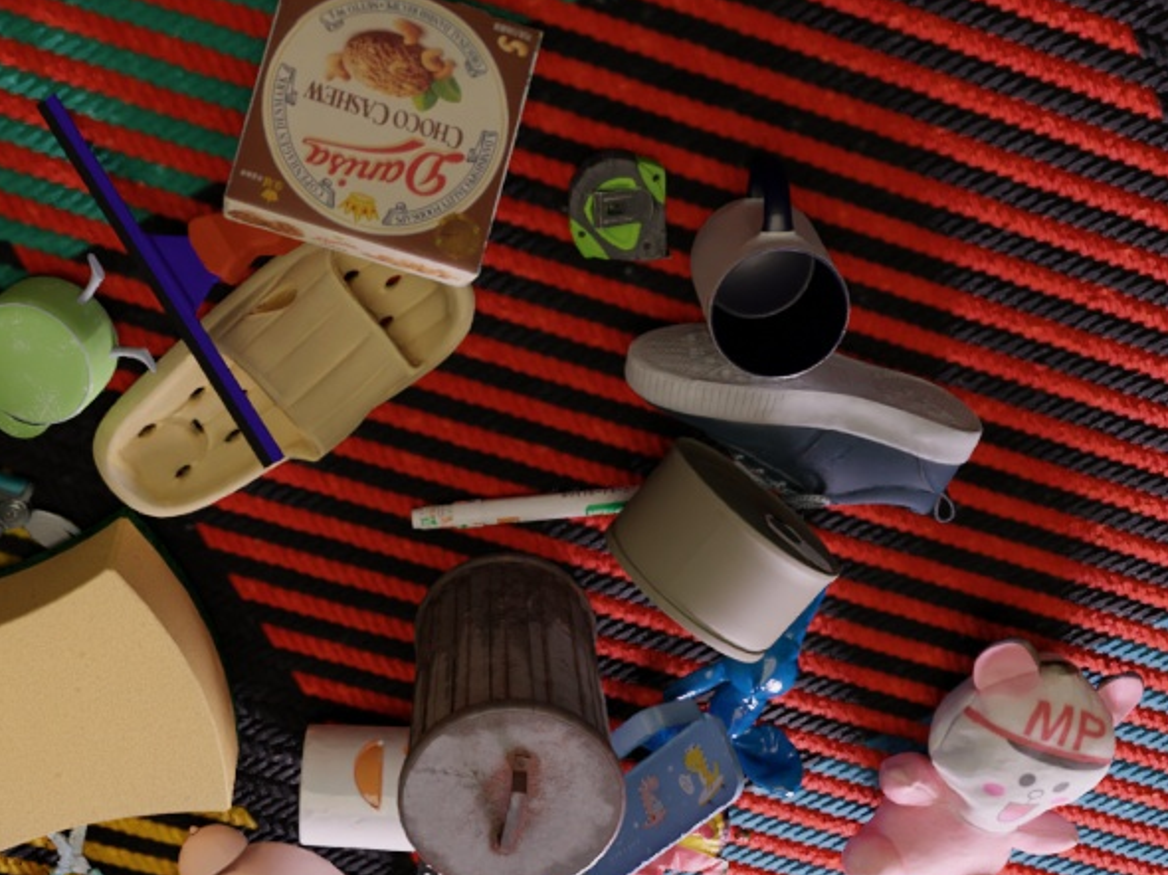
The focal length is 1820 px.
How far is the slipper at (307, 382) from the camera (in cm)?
108.1
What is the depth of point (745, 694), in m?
1.156
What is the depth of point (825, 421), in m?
1.059
